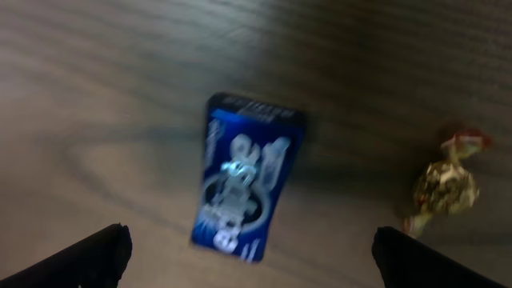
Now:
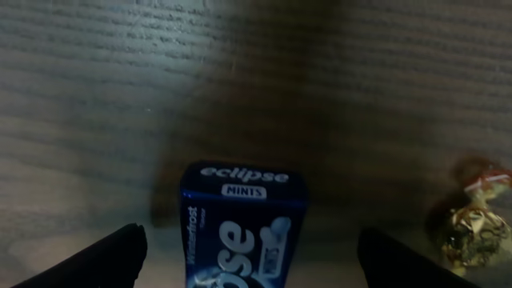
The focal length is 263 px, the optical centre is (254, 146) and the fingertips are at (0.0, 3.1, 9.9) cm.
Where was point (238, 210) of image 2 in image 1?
[250, 126]
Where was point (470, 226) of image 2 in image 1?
[439, 176]
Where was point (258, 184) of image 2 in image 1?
[268, 112]
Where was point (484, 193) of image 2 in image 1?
[457, 150]
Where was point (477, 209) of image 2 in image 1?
[449, 162]
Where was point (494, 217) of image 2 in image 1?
[462, 170]
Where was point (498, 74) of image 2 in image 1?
[490, 46]
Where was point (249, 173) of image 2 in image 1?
[263, 105]
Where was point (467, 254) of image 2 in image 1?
[434, 198]
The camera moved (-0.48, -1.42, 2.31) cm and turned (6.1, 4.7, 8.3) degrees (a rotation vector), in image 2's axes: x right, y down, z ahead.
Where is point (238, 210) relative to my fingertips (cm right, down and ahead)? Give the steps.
Same point in image 1: (250, 126)
Lens distortion: small
With the camera's turn undone = (250, 126) rotated by (-6.1, -4.7, -8.3) degrees = (228, 156)
Parallax in y = 156 − 210 = -54 px
Pixels from centre = 156 − 146 = 10 px
Depth = (focal length × move down − pixels from centre × move ahead) ÷ parallax = (263 × (-1.42) − 10 × 2.31) ÷ (-54) = (-373.46 − 23.1) ÷ (-54) = -396.56 ÷ (-54) = 7.3 cm
Right of the camera = (x − centre x) × depth ÷ focal length = (238 − 254) × 7.3 ÷ 263 = -0.4 cm
Down from the camera = (y − centre y) × depth ÷ focal length = (210 − 146) × 7.3 ÷ 263 = 1.8 cm
From the fingertips = (right, down, depth) − fingertips = (-0.4, 1.8, 7.3) − (0.0, 3.1, 9.9) = (-0.4, -1.3, -2.6) cm
Between the fingers? no
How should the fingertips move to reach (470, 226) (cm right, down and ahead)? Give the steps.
Same point in image 1: (439, 176)
Lens distortion: small
With the camera's turn undone = (439, 176) rotated by (-6.1, -4.7, -8.3) degrees = (415, 178)
Parallax in x = 415 − 470 = -55 px
Pixels from centre = 415 − 254 = 161 px
Depth = (focal length × move right − pixels from centre × move ahead) ÷ parallax = (263 × (-0.48) − 161 × 2.31) ÷ (-55) = (-126.24 − 371.91) ÷ (-55) = -498.15 ÷ (-55) = 9.1 cm
Right of the camera = (x − centre x) × depth ÷ focal length = (470 − 254) × 9.1 ÷ 263 = 7.5 cm
Down from the camera = (y − centre y) × depth ÷ focal length = (226 − 146) × 9.1 ÷ 263 = 2.8 cm
From the fingertips = (right, down, depth) − fingertips = (7.5, 2.8, 9.1) − (0.0, 3.1, 9.9) = (7.5, -0.3, -0.8) cm
Between the fingers? no
